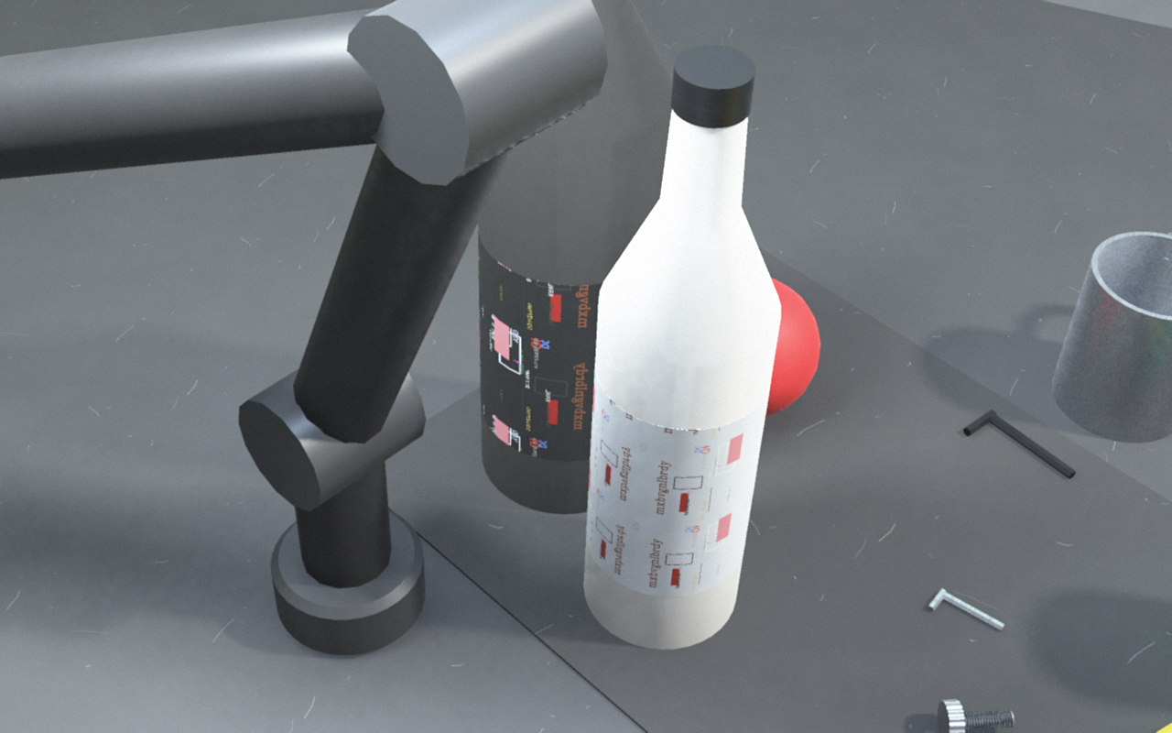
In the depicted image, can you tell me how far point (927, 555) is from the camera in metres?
0.802

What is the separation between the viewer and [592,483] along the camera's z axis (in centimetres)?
71.4

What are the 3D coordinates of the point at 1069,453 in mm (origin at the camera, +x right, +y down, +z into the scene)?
(265, 47, 859)

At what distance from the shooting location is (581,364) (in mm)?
741

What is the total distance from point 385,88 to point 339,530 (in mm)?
283

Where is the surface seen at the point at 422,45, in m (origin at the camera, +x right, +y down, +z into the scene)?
(-0.047, -0.092, 0.450)

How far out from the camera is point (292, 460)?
2.169ft

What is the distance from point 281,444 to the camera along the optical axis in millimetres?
661

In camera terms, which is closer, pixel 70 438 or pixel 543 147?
pixel 543 147

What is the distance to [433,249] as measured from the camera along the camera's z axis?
53.7cm

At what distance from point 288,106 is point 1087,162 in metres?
0.722

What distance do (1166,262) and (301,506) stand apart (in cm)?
49.7

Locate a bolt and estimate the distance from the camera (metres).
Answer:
(963, 721), 0.708 metres

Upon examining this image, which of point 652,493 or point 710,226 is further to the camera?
point 652,493

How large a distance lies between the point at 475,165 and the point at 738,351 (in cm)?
18.9

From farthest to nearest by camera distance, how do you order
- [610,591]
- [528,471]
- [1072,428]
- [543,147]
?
1. [1072,428]
2. [528,471]
3. [610,591]
4. [543,147]

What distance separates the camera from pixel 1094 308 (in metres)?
0.835

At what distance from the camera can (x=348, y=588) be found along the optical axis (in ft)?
2.399
